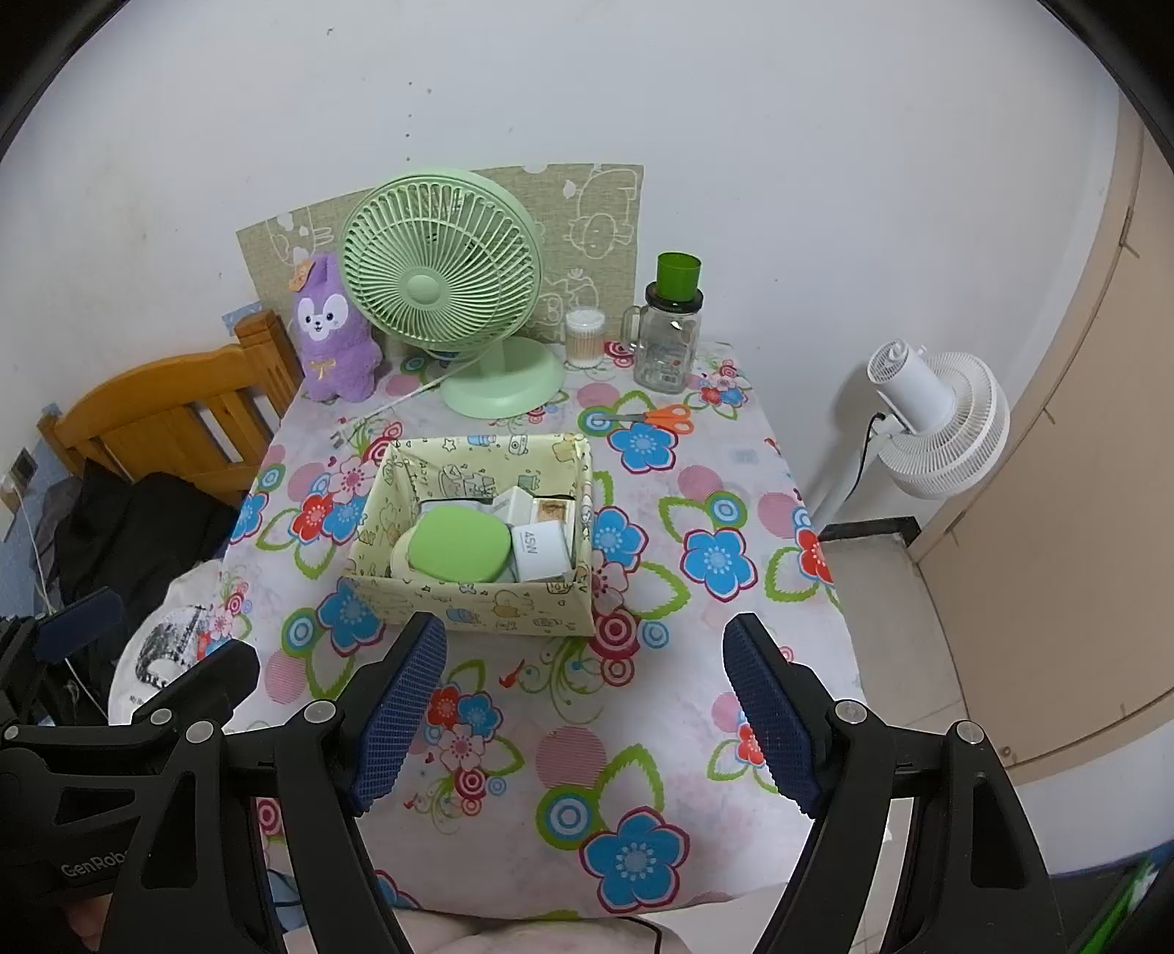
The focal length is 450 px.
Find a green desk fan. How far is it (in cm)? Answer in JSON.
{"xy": [442, 263], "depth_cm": 35.5}
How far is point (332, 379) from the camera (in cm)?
56.1
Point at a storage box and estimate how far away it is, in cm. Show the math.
Pixel: (552, 465)
Edge pixels: (468, 437), (468, 630)
Size in the image = 630 − 437 = 193 px
Real size ≈ 17.5 cm
Distance from the camera = focal length × real size / size in the image = 450 × 17.5 / 193 = 40.8 cm
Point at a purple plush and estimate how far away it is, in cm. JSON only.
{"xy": [340, 356], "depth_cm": 54.2}
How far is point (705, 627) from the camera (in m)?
0.397
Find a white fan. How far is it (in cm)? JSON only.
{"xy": [943, 435], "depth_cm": 56.7}
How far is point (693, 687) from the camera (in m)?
0.363
